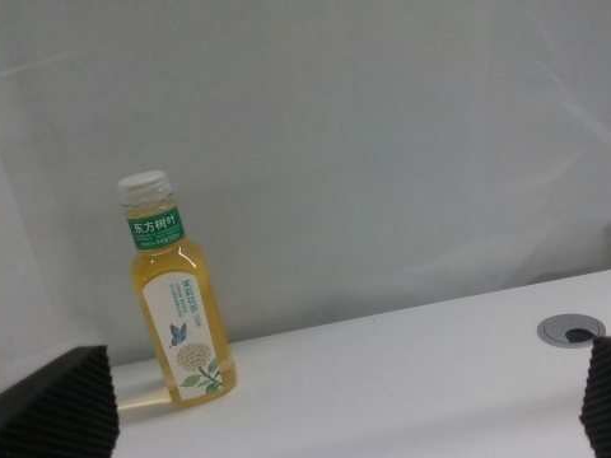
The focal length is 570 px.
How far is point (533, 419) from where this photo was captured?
0.424 metres

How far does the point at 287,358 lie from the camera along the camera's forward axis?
581 mm

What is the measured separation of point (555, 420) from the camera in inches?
16.43

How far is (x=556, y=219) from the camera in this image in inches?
24.79

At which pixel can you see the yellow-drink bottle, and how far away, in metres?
(180, 312), 0.500 metres

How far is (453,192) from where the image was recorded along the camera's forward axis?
61.0 cm

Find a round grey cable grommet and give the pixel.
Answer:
(572,332)

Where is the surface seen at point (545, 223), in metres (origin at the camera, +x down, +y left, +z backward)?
(-0.006, -0.266, -0.630)

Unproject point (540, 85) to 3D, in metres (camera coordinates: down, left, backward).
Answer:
(-0.146, -0.239, -0.578)

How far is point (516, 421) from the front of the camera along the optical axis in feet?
1.393

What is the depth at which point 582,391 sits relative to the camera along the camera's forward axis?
0.440 m

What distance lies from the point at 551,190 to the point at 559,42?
0.153 m

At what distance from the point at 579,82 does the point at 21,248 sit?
596 mm

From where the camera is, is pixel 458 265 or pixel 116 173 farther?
pixel 458 265

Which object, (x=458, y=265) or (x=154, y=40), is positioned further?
(x=458, y=265)

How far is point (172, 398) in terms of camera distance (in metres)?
0.535

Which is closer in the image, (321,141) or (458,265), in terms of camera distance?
(321,141)

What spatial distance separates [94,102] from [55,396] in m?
0.508

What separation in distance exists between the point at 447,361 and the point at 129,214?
0.306m
